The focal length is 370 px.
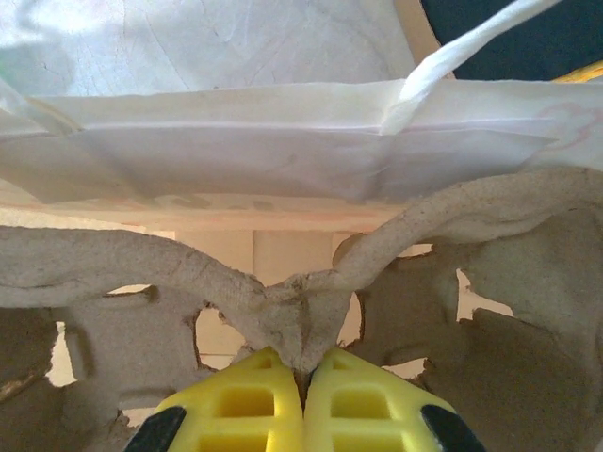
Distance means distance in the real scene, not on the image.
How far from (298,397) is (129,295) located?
0.07 meters

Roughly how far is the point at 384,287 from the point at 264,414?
0.189ft

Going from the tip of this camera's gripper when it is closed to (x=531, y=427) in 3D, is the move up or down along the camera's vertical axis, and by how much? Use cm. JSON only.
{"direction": "down", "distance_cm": 2.9}

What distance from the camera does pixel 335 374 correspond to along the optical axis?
0.07 m

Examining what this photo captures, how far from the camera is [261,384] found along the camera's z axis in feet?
0.23

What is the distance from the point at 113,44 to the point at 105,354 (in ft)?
1.07

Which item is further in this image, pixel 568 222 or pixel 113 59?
pixel 113 59

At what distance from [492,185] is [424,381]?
7.8 centimetres

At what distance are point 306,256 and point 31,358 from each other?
201 mm

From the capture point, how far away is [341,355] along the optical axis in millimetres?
83

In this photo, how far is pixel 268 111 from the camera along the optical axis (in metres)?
0.08

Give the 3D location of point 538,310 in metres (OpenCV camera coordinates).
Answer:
(0.079, 0.027, 0.120)

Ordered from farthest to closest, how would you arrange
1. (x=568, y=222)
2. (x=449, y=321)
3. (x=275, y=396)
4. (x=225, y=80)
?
1. (x=225, y=80)
2. (x=449, y=321)
3. (x=568, y=222)
4. (x=275, y=396)

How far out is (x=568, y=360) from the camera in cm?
11.6

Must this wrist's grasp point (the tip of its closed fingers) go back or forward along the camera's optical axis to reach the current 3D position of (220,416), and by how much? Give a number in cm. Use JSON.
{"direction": "back", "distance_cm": 2.9}

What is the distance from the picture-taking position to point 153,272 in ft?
0.25

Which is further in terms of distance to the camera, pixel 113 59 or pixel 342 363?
pixel 113 59

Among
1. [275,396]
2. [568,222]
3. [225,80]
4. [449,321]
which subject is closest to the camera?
[275,396]

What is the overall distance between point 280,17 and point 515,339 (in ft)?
1.06

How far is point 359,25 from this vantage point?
332 millimetres

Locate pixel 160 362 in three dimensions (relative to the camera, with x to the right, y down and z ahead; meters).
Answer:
(-0.043, 0.042, 0.116)

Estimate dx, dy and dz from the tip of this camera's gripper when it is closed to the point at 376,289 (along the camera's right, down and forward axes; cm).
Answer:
(2.3, -1.6, 2.1)

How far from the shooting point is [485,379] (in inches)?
4.96

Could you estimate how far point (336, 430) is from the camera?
0.187ft

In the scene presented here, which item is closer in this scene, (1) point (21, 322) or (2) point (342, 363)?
(2) point (342, 363)

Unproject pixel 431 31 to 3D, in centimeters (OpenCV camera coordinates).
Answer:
(10.2, -14.8, 27.7)

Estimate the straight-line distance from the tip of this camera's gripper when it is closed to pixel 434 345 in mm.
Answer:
56
